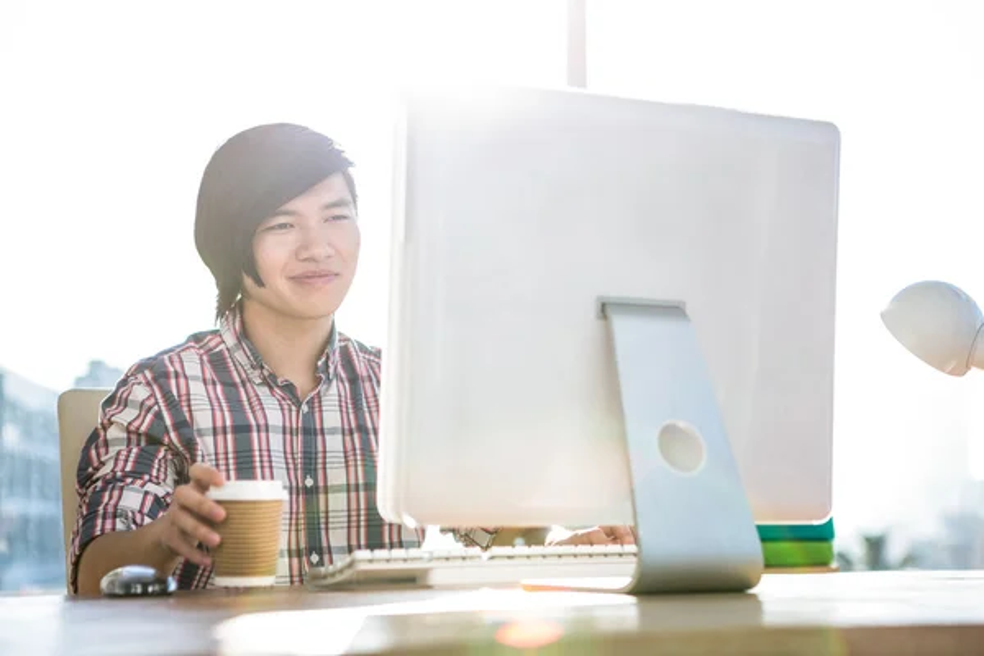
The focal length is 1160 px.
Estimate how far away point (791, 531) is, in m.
1.656
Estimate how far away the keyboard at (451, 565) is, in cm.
122.3
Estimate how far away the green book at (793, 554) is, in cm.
164.5
